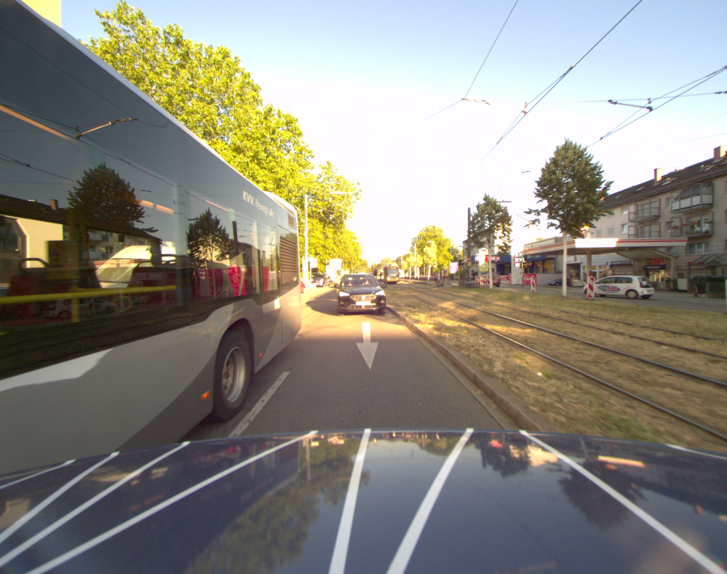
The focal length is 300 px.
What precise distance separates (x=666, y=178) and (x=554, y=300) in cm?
4164

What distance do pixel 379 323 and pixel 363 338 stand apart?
218cm

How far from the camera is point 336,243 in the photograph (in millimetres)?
71316

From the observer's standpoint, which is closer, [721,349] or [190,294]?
[190,294]

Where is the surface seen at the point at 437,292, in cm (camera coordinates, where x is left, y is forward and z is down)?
(-656, 2657, 47)

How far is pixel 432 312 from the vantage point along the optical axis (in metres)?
12.8

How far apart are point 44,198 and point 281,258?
297 centimetres

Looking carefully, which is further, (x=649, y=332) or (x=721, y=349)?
(x=649, y=332)

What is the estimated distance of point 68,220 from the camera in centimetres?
374

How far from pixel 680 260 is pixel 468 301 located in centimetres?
3453

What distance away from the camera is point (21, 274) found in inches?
130

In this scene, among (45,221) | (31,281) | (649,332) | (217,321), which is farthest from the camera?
(649,332)

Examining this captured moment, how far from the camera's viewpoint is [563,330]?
883cm

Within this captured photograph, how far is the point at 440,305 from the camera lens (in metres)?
15.9

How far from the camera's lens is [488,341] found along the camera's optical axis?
7414 mm

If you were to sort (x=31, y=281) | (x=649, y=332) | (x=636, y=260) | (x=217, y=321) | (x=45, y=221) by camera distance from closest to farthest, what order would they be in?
(x=217, y=321), (x=31, y=281), (x=45, y=221), (x=649, y=332), (x=636, y=260)

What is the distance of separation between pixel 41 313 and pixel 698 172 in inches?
2132

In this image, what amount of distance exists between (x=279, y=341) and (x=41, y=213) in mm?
3240

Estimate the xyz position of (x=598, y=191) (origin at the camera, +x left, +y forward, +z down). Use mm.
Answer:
(-11361, 14258, -4648)

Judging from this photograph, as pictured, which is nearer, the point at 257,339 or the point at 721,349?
the point at 257,339

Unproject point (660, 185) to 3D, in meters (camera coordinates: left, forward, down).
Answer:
(-39.08, 38.63, -13.34)

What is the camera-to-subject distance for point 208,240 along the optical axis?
652 centimetres

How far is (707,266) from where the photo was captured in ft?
94.1
